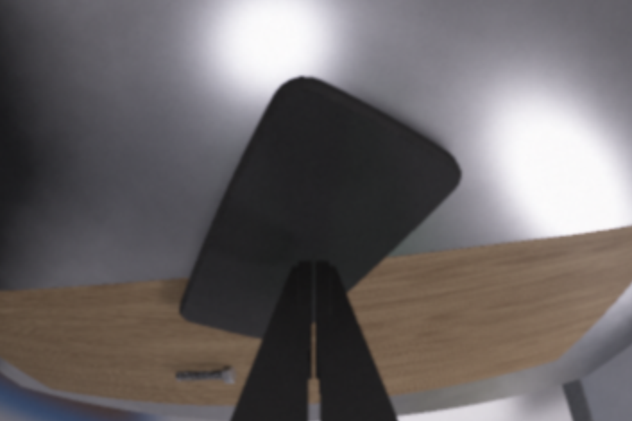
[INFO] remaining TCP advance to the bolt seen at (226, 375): 1 in
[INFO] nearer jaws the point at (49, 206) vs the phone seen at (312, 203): the phone seen at (312, 203)
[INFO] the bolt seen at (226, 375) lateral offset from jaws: 3 in left
